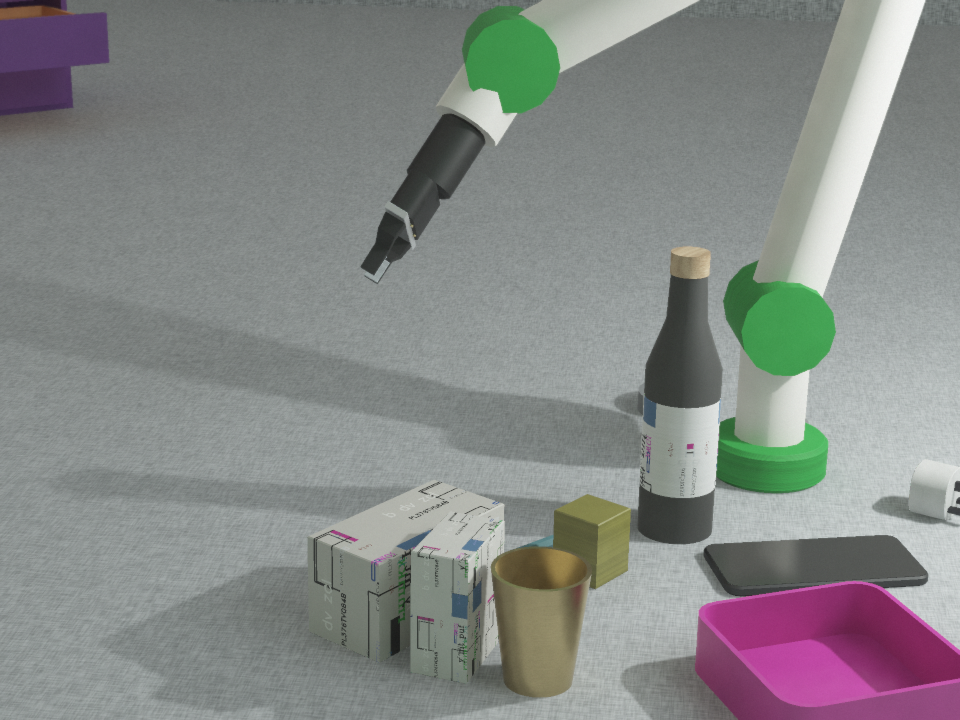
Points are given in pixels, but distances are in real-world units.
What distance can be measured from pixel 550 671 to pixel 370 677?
4.86 inches

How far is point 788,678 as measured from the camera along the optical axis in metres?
1.141

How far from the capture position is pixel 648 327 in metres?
1.862

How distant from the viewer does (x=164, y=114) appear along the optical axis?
2940 millimetres

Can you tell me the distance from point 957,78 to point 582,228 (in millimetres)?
1473

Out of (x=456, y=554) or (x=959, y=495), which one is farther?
(x=959, y=495)

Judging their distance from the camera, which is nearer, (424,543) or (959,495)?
(424,543)

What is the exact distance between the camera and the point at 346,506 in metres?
1.401

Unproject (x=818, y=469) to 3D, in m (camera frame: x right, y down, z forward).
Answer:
(0.288, 0.093, 1.447)

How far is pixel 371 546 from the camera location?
1158mm

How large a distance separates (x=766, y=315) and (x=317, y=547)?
0.444 meters

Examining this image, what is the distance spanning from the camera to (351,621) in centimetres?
116.4

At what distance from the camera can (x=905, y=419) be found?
160.9 cm

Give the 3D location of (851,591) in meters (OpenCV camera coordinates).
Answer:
(0.260, 0.162, 1.190)

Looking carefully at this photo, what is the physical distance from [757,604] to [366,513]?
0.281 meters

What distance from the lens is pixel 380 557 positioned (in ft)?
3.748

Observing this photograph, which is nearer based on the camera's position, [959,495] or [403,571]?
[403,571]
